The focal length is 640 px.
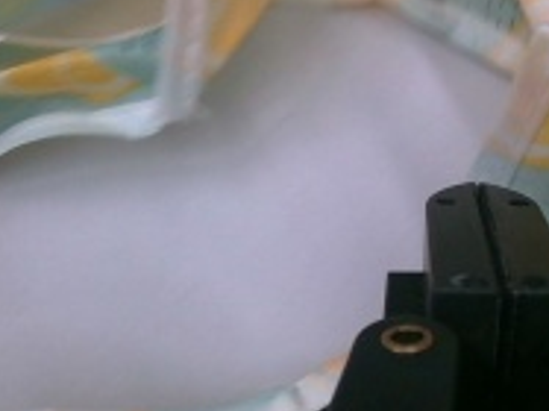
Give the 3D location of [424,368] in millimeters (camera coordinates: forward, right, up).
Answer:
(67, 16, -17)

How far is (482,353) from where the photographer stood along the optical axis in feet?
0.25

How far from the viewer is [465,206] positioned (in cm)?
10.2

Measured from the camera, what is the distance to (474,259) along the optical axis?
0.272ft

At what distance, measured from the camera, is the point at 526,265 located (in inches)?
3.08

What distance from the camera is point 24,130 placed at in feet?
0.44

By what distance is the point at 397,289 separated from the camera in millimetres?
92

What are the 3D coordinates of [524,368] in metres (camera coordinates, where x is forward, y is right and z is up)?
(0.076, 0.031, -0.021)

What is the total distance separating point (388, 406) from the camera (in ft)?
0.20

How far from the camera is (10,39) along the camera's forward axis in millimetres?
146

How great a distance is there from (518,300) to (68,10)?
123mm

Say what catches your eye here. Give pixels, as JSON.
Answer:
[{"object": "pale strap", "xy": [532, 86]}]
